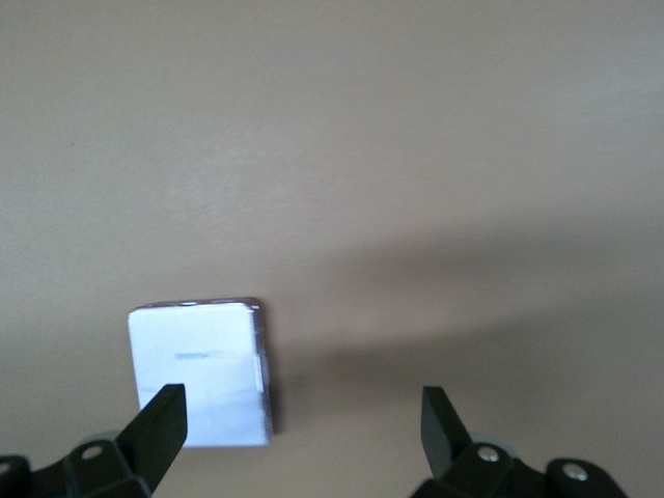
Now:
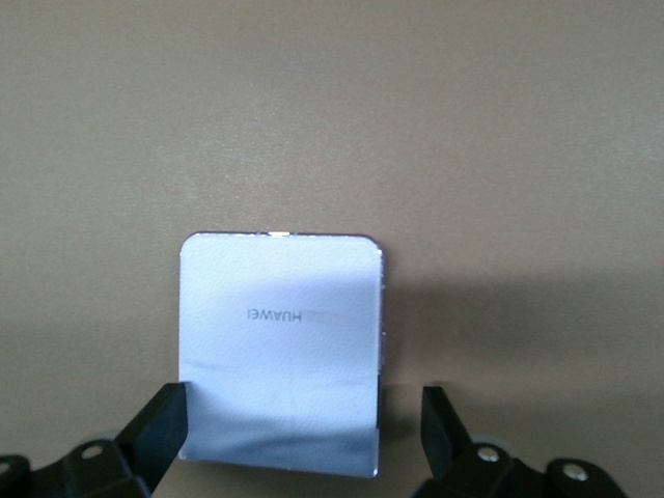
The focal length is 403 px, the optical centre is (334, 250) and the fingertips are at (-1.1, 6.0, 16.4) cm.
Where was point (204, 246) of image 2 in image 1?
[142, 317]
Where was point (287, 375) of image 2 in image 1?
[204, 391]
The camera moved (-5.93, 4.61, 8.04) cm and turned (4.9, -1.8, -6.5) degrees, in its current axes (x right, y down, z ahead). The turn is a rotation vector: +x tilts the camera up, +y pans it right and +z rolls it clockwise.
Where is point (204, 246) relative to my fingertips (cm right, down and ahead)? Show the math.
In image 1: (142, 317)
Lens distortion: small
Without the rotation = (142, 317) rotated by (-4.9, 1.8, 6.5) degrees = (146, 330)
Shift in y = 330 - 246 = 84 px
Pixels from centre = 330 - 250 = 80 px
Depth = (focal length * move down - pixels from centre * move ahead) / shift = (403 * 4.61 - 80 * 8.04) / 84 = (1857.83 - 643.2) / 84 = 1214.63 / 84 = 14.5 cm
Right of the camera = (x - centre x) * depth / focal length = (204 - 334) * 14.5 / 403 = -4.7 cm
Down from the camera = (y - centre y) * depth / focal length = (246 - 250) * 14.5 / 403 = -0.1 cm
Offset = (right, down, depth) - fingertips = (-4.7, -0.1, 14.5) - (-1.1, 6.0, 16.4) = (-3.6, -6.1, -1.9) cm
Between the fingers? no
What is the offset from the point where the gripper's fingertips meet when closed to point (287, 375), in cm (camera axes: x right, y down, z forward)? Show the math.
In image 1: (204, 391)
Lens distortion: small
Without the rotation = (204, 391) rotated by (-4.9, 1.8, 6.5) degrees = (196, 414)
Shift in x = 196 - 287 = -91 px
Pixels from centre = 196 - 334 = -138 px
Depth = (focal length * move right - pixels from centre * move ahead) / shift = (403 * (-5.93) - (-138) * 8.04) / (-91) = (-2389.79 - (-1109.52)) / (-91) = -1280.27 / (-91) = 14.1 cm
Right of the camera = (x - centre x) * depth / focal length = (287 - 334) * 14.1 / 403 = -1.6 cm
Down from the camera = (y - centre y) * depth / focal length = (375 - 250) * 14.1 / 403 = 4.4 cm
Offset = (right, down, depth) - fingertips = (-1.6, 4.4, 14.1) - (-1.1, 6.0, 16.4) = (-0.5, -1.6, -2.3) cm
Between the fingers? no
